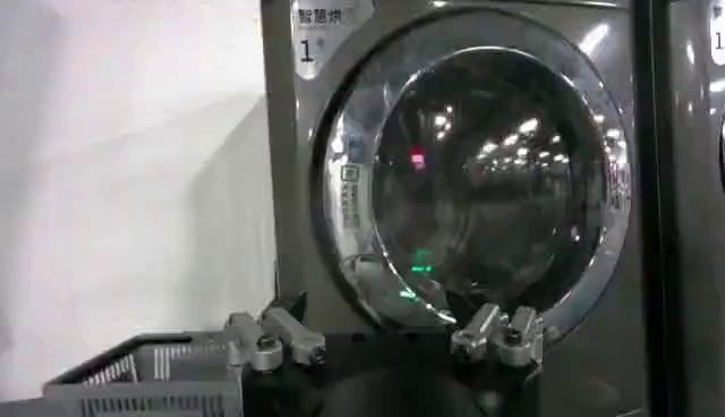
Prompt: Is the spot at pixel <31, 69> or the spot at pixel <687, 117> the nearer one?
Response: the spot at pixel <687, 117>

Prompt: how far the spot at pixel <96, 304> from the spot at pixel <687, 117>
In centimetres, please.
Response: 166 centimeters

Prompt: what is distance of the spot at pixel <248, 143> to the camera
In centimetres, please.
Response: 134 centimeters

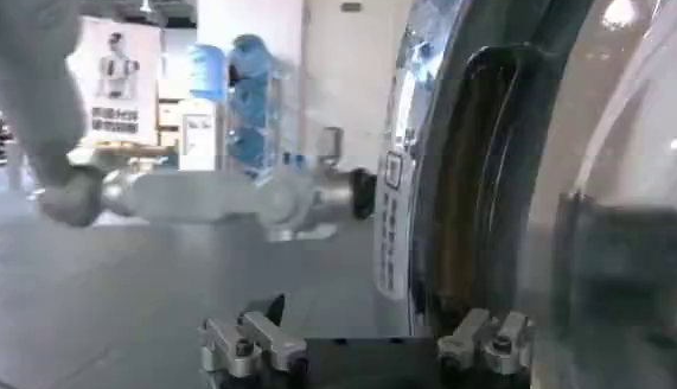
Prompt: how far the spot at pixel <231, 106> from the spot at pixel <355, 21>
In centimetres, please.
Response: 119 centimeters

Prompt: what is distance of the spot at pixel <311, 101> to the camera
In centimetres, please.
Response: 316 centimeters

